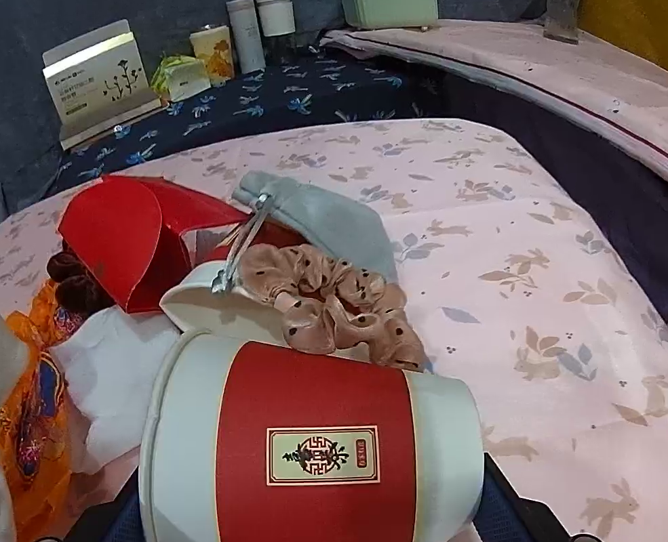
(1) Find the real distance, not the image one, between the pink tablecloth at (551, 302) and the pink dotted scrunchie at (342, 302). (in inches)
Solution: about 5.0 inches
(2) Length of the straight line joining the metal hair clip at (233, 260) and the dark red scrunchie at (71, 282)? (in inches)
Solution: about 5.7 inches
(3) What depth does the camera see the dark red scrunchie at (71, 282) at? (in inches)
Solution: about 9.0 inches
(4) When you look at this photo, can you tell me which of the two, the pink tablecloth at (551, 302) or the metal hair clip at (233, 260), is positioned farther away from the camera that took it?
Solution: the pink tablecloth
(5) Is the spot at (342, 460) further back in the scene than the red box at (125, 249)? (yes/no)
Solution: no
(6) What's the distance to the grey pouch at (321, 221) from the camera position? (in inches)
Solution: about 7.9 inches
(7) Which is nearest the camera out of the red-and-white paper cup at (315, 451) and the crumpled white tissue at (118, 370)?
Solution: the red-and-white paper cup
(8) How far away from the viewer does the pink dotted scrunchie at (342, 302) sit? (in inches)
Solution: about 6.8 inches
